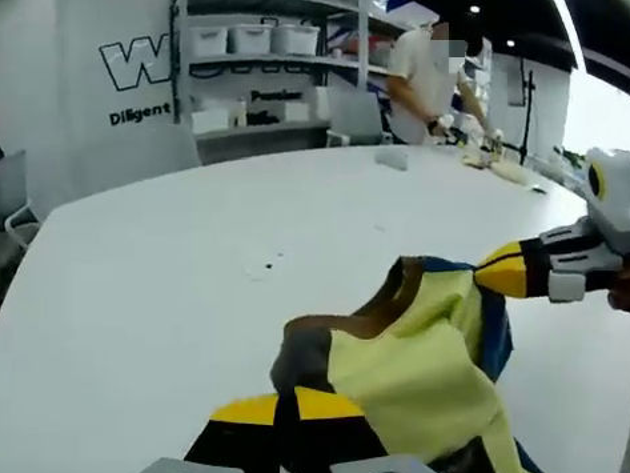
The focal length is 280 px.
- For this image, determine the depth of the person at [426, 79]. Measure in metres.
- 1.141 metres
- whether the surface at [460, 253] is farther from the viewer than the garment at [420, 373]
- Yes
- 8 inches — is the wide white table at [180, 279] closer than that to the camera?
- No
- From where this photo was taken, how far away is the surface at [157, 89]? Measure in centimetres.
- 186.7 centimetres
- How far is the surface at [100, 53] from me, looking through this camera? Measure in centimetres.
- 140.1 centimetres
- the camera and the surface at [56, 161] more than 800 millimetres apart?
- Yes
